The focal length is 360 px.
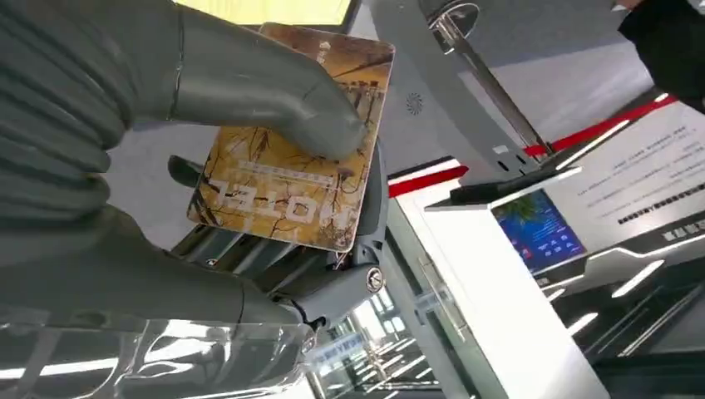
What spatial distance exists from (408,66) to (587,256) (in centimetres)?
746.2

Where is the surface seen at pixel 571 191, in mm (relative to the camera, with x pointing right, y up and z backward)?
(4248, 205, -6944)

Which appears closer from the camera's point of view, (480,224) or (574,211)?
(480,224)

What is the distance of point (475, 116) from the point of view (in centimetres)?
130.0

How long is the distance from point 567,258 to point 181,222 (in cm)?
731.2

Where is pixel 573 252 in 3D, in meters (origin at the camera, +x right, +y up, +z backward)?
(4.440, -1.012, -7.199)

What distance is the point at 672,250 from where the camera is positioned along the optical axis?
576.8 cm

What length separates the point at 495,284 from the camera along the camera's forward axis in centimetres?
331.6

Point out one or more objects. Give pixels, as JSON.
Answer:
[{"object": "card", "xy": [283, 187]}]

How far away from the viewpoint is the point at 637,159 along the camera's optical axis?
5756 millimetres

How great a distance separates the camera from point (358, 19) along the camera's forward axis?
160.3cm

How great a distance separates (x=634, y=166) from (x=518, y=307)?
4.288m

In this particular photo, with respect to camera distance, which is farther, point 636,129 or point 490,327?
point 636,129

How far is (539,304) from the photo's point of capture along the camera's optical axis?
334.7 centimetres

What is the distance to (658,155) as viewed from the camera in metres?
5.489

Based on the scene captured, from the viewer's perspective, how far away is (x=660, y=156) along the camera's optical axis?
5474 millimetres

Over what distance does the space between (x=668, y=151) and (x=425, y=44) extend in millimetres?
5958
